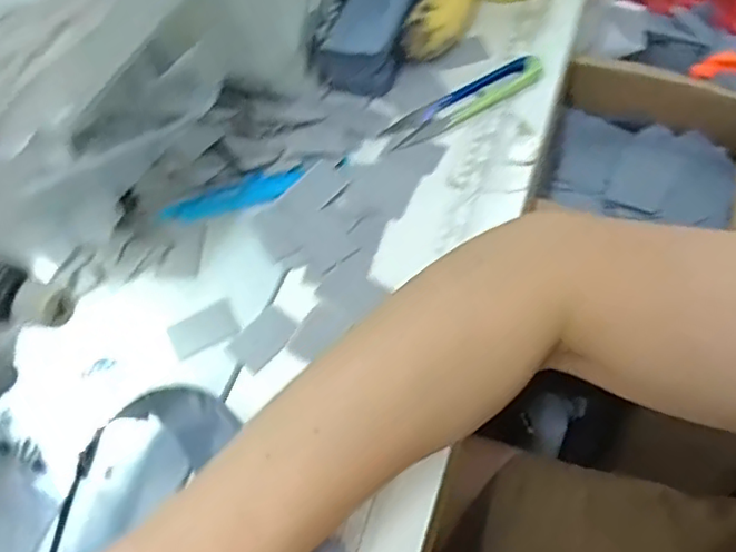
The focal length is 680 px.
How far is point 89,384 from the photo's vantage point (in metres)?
0.373

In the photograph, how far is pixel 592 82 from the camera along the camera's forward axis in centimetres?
52.2

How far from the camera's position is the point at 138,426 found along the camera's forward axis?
353mm

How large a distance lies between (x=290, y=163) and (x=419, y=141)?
0.085 metres

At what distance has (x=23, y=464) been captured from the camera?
0.352 metres

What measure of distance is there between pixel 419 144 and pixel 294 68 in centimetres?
9.4

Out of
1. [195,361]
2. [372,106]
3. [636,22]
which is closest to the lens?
[195,361]

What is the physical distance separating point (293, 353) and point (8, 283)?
151mm

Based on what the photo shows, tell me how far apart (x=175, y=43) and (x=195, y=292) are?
160mm

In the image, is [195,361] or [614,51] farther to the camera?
[614,51]

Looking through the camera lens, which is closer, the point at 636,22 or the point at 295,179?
the point at 295,179

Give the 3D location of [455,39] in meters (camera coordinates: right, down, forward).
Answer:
(0.062, -0.166, 0.472)

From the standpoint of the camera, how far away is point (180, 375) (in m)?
0.370

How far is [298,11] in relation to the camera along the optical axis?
42.2cm

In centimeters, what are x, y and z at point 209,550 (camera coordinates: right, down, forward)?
(-5.5, 9.6, 23.8)

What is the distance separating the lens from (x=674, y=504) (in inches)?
19.32

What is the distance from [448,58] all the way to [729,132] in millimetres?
213

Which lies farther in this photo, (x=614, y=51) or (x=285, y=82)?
(x=614, y=51)

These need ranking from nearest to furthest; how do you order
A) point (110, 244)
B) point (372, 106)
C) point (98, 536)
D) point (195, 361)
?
point (98, 536) < point (195, 361) < point (110, 244) < point (372, 106)

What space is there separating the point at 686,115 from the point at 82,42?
16.48 inches

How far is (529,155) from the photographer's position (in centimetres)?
41.7

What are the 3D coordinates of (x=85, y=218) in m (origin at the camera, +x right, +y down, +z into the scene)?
(-0.172, -0.035, 0.419)

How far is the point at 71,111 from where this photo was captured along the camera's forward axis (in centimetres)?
27.2
